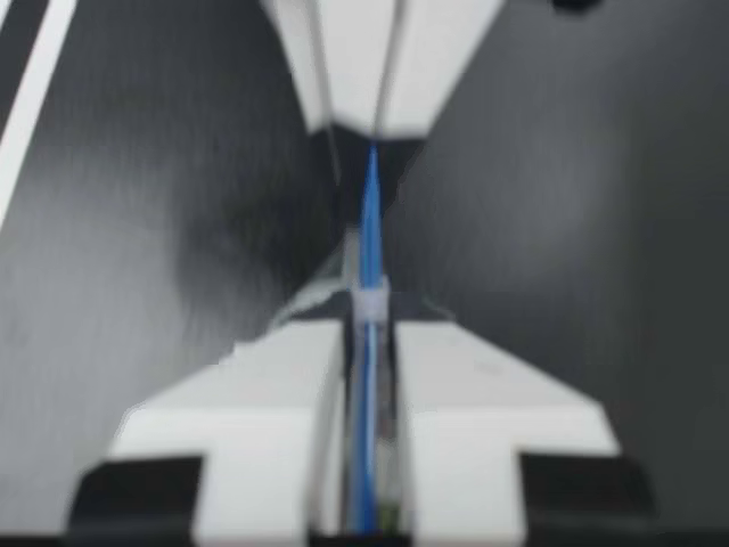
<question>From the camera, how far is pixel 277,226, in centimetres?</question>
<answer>33.4 cm</answer>
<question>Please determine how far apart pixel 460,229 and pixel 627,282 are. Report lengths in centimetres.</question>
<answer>9.0 cm</answer>
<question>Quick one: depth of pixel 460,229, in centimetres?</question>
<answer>35.6 cm</answer>
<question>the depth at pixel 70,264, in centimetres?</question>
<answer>31.0 cm</answer>
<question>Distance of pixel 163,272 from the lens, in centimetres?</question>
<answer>31.7 cm</answer>
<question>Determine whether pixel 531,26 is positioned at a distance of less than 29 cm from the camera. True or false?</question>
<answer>False</answer>
